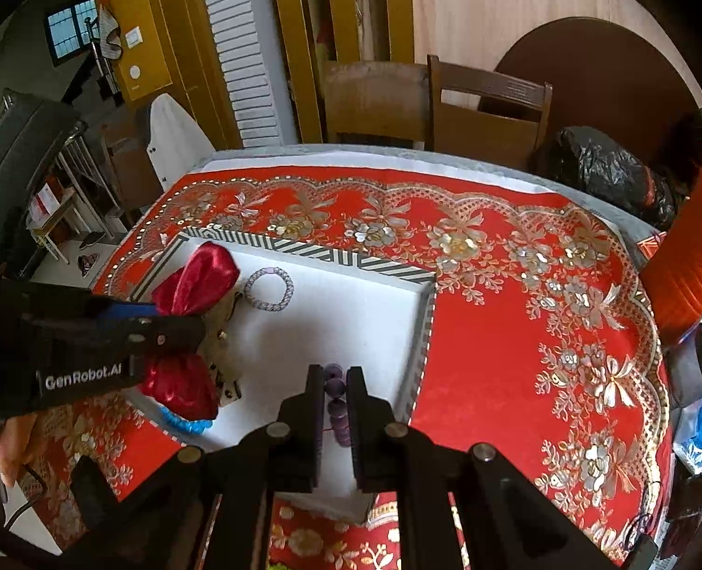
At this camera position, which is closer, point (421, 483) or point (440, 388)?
point (421, 483)

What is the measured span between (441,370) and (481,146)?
778 mm

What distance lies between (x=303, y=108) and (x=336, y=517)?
1139 millimetres

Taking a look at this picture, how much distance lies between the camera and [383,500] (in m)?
0.179

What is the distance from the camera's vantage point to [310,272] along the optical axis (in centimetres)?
32.1

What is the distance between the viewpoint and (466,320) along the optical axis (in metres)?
0.278

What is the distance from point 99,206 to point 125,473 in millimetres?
2472

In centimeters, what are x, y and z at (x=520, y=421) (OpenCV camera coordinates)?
(15.9, 12.2, 20.9)

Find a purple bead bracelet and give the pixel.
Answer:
(336, 402)

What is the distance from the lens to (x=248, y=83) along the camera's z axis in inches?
33.12

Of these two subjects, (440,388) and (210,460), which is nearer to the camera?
(210,460)

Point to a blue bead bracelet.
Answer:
(187, 424)

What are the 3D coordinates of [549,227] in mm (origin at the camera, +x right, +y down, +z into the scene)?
(319, -96, 370)

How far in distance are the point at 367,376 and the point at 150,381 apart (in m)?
0.177

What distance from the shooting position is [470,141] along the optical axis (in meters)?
0.739

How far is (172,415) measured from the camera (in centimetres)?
21.4

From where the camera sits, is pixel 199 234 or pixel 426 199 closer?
pixel 199 234

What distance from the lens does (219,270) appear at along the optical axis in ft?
0.504

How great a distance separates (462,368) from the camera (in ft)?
0.811
